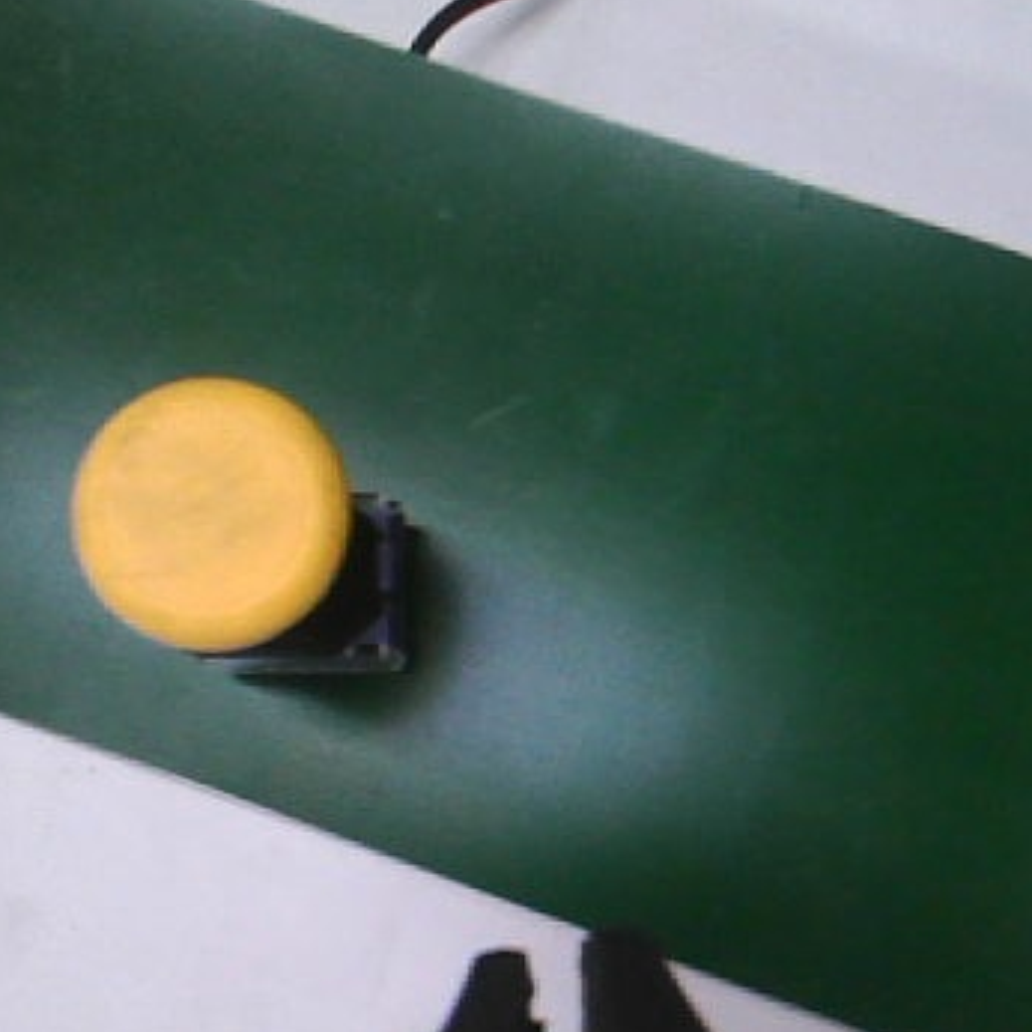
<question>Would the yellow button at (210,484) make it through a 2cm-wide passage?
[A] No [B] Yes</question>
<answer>A</answer>
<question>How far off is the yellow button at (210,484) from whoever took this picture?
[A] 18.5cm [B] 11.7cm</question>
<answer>A</answer>
